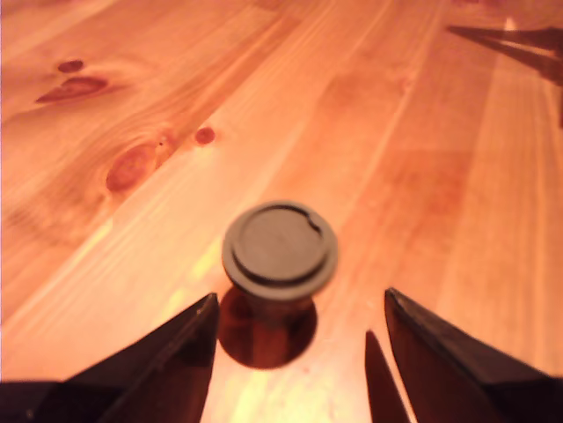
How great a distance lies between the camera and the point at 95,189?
0.183 metres

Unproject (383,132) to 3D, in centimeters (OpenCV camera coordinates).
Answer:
(5.4, -4.5, 21.8)

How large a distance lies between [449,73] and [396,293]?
19.5cm

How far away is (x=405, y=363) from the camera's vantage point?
10.7cm

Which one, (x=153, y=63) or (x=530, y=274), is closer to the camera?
(x=530, y=274)

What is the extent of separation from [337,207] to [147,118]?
117 millimetres

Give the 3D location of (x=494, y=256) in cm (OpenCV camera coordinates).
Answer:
(8.9, 1.7, 16.8)

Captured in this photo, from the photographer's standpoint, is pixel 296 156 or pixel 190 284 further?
pixel 296 156

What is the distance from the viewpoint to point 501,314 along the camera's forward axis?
5.95 inches

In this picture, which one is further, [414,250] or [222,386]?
[414,250]

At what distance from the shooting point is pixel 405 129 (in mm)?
220

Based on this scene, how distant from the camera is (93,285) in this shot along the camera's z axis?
151 millimetres

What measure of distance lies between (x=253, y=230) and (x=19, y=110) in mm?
177

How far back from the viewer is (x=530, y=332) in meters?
0.147

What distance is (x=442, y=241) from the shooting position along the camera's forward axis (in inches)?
6.78

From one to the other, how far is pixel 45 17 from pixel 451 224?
30.8 centimetres

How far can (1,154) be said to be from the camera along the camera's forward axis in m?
0.195
